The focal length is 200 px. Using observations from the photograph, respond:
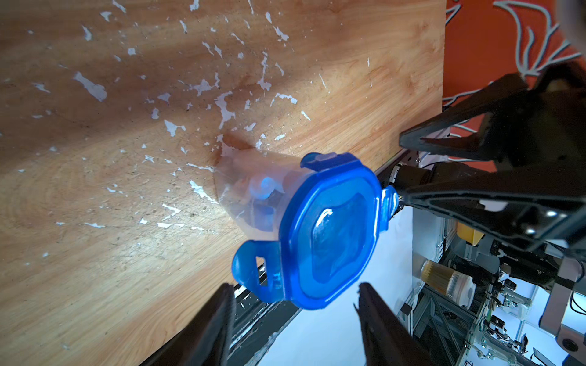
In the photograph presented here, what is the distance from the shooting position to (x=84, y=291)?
0.553 ft

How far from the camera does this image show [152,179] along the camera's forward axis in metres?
0.182

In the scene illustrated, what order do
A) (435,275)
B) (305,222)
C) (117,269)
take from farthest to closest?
(435,275) → (117,269) → (305,222)

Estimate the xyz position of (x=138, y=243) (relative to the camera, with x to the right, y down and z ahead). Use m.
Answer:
(-0.143, 0.056, 0.185)

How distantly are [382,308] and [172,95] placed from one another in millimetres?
207

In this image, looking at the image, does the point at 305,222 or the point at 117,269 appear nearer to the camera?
the point at 305,222

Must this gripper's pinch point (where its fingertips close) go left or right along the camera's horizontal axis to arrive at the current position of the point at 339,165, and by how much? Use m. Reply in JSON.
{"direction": "right", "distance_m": 0.023}

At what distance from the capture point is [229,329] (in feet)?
0.304

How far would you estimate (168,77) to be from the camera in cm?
17.4

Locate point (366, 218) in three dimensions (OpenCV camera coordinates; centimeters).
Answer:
(4.3, 2.4, 12.7)

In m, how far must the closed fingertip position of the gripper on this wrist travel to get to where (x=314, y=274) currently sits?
0.016

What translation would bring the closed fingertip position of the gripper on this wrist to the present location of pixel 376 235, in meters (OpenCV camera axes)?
(0.053, -0.014, 0.041)

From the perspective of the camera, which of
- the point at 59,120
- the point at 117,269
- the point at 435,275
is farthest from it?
the point at 435,275

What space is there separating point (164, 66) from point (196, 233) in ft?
0.487

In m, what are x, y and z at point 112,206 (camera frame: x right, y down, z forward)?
(-0.151, 0.022, 0.168)

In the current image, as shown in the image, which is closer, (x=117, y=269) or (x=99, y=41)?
(x=99, y=41)

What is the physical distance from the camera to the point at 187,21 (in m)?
0.175

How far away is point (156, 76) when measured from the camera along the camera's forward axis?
0.169 meters

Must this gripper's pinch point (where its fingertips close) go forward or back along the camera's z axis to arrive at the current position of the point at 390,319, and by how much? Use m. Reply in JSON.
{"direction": "back", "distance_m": 0.024}

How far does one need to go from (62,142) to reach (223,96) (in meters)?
0.122

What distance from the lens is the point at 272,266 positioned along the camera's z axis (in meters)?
0.099

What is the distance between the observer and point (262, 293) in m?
0.103

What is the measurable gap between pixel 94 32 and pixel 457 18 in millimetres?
691

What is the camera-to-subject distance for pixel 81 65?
143 millimetres

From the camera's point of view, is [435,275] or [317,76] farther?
[435,275]

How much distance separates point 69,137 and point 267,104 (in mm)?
165

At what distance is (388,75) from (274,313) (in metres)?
0.417
